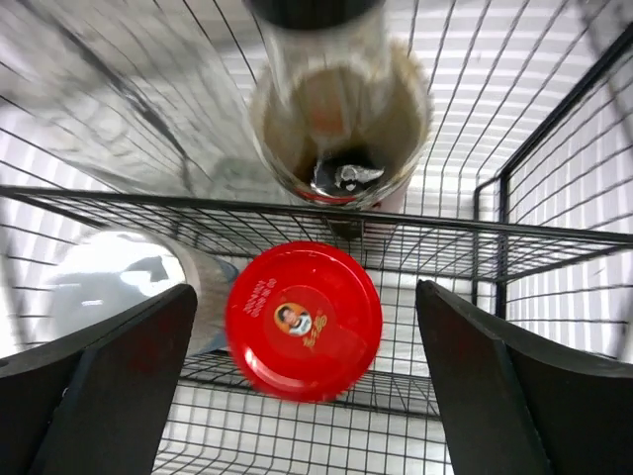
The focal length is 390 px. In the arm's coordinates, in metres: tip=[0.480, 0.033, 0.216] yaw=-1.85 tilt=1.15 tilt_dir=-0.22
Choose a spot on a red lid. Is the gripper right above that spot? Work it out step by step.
Red lid: pixel (305, 322)
Spot straight below the gripper: (309, 294)
Gap right in the picture ≈ -0.002 m
Gap up in the picture ≈ -0.011 m
Picture right, in the arm's axes = (cos(yaw), sin(yaw)) = (cos(-1.85), sin(-1.85)) = (-0.276, -0.961)
Picture up, in the arm's axes = (-sin(yaw), cos(yaw)) = (0.961, -0.276)
Move = gap right · picture right + gap up · picture up = -0.002 · (-0.276, -0.961) + (-0.011) · (0.961, -0.276) = (-0.010, 0.005) m
Goal = tip + move = (0.480, 0.033) + (-0.010, 0.005) = (0.470, 0.038) m
Distance to move = √((-0.010)² + 0.005²) = 0.011 m
Lined up (within 0.02 m)? 0.011 < 0.02, so yes
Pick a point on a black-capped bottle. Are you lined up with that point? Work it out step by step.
Black-capped bottle: pixel (336, 120)
Spot straight below the gripper: (309, 294)
Gap right in the picture ≈ 0.017 m
Gap up in the picture ≈ 0.045 m
Picture right, in the arm's axes = (cos(yaw), sin(yaw)) = (cos(-1.85), sin(-1.85)) = (-0.276, -0.961)
Picture up, in the arm's axes = (-sin(yaw), cos(yaw)) = (0.961, -0.276)
Move = gap right · picture right + gap up · picture up = 0.017 · (-0.276, -0.961) + 0.045 · (0.961, -0.276) = (0.039, -0.029) m
Goal = tip + move = (0.480, 0.033) + (0.039, -0.029) = (0.519, 0.004) m
Distance to move = √(0.039² + (-0.029)²) = 0.049 m
Lined up (within 0.02 m)? 0.049 ≥ 0.02, so no
